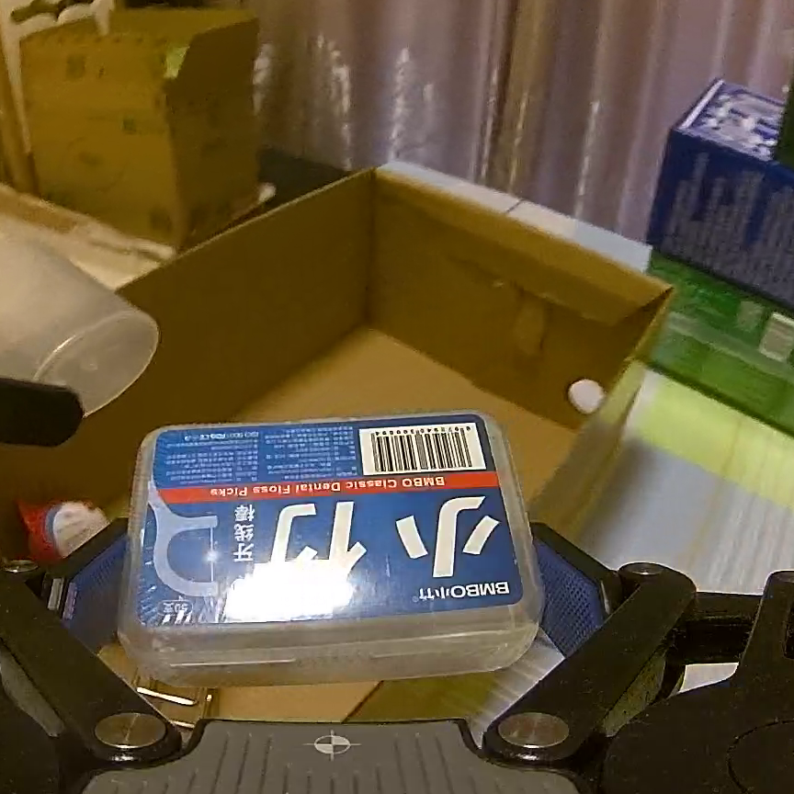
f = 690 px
What's farther from the viewpoint: the tan box located at <380, 293> or the cardboard box located at <141, 115>? Answer in JSON. -> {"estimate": "cardboard box"}
How long is the blue dental floss pick box located at <294, 550> from one end to the other? Give it in cm. Answer in JSON. -> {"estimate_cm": 7}
Roughly how far is the blue dental floss pick box located at <294, 550> from the tan box located at <380, 293> in the actual scene? Give it in cm. Answer in JSON. -> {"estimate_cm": 38}
How far is the blue dental floss pick box located at <294, 550> from where the picture was taken? Give it in cm. Answer in JSON. -> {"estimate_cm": 12}
